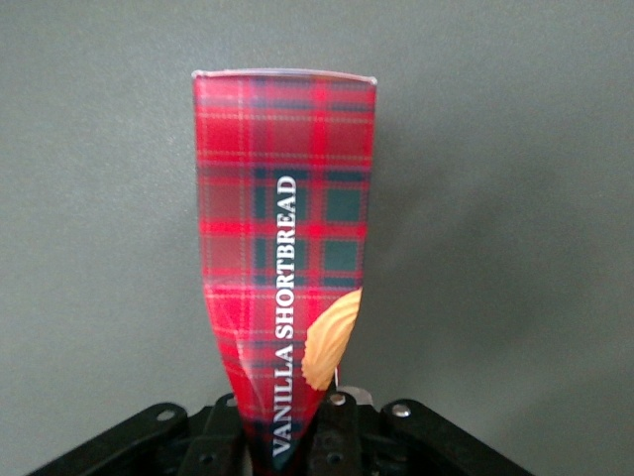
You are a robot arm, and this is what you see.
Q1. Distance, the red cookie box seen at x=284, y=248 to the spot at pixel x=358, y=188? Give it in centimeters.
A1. 2.2 cm

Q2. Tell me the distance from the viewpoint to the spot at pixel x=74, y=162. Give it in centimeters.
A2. 18.3 cm

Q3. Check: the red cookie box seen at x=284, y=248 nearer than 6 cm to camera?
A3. nope

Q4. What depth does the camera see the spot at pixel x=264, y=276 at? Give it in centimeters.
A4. 9.1 cm

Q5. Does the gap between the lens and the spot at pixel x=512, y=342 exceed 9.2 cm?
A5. yep

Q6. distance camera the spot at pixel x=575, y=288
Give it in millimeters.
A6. 195 mm

